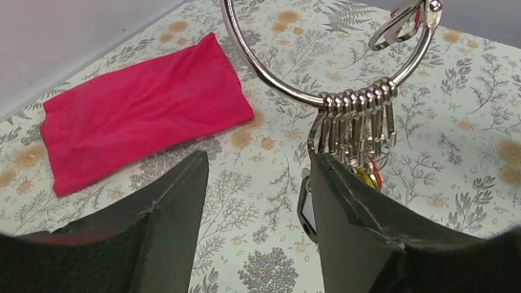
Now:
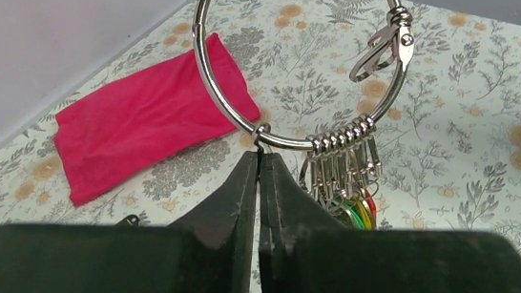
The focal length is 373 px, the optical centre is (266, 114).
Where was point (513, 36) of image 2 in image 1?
[504, 56]
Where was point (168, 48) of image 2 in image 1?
[163, 44]
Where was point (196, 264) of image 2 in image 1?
on the gripper
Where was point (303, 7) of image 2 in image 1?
[301, 14]
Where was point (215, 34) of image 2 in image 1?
[212, 34]
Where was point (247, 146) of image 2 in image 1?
[239, 146]
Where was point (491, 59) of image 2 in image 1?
[483, 76]
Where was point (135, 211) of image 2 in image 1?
hidden
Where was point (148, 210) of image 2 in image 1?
hidden
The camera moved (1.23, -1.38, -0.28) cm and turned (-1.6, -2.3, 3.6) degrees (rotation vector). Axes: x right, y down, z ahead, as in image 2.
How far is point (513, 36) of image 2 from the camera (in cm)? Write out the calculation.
In image 1: (504, 56)
Lens distortion: small
With the camera's turn undone = (504, 56) rotated by (1.6, 2.3, -3.6) degrees = (522, 28)
Parallax in x = 522 - 513 = 9 px, too small to triangulate
Depth by eye ≈ 59.6 cm
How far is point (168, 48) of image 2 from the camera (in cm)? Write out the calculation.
In image 1: (163, 44)
Lens distortion: small
With the camera's turn undone = (163, 44) rotated by (1.6, 2.3, -3.6) degrees = (174, 40)
Parallax in y = 40 - 48 = -8 px, too small to triangulate
Depth by eye ≈ 70.9 cm
